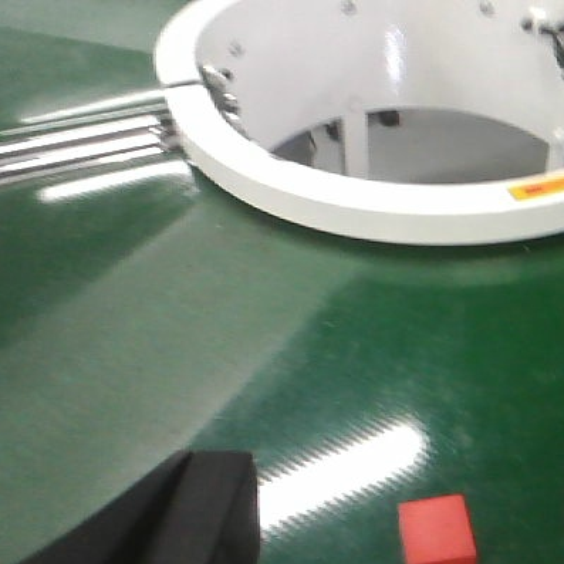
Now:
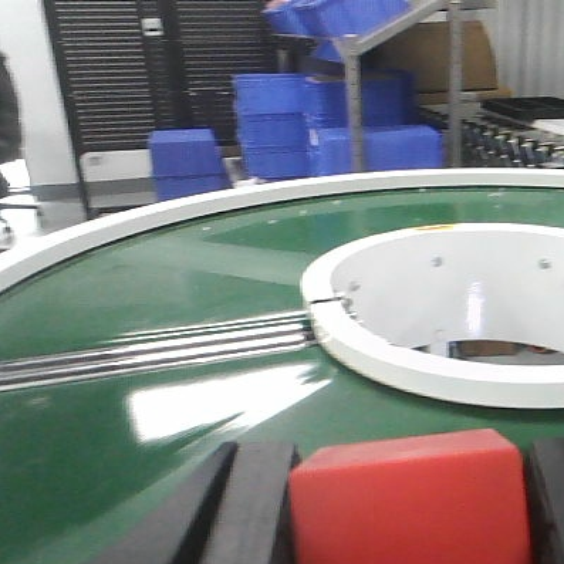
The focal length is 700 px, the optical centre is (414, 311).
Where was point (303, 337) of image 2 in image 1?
[157, 137]
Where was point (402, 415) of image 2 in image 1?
[294, 259]
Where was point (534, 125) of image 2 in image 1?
out of view
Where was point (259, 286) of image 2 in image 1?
[105, 54]
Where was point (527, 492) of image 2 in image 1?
on the gripper
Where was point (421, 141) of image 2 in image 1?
out of view
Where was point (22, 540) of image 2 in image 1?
out of view
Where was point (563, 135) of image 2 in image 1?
out of view
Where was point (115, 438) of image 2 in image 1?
out of view
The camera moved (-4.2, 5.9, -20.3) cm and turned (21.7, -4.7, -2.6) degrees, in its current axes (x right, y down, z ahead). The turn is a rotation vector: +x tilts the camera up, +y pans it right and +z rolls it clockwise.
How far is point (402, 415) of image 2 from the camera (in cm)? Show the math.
Match in image 1: (294, 259)
Lens distortion: small
Without the rotation = (294, 259) rotated by (-21.7, 4.7, 2.6) degrees = (345, 526)
Parallax in y = 526 - 415 = 111 px
Pixels from centre = 526 - 311 = 215 px
Depth = (focal length * move down - pixels from centre * move ahead) / parallax = (700 * 5.9 - 215 * (-20.3)) / 111 = (4130 - (-4364.5)) / 111 = 8494.5 / 111 = 76.5 cm
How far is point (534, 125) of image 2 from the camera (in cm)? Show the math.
Match in image 1: out of view, so can't triangulate
Depth by eye ~ 298.8 cm
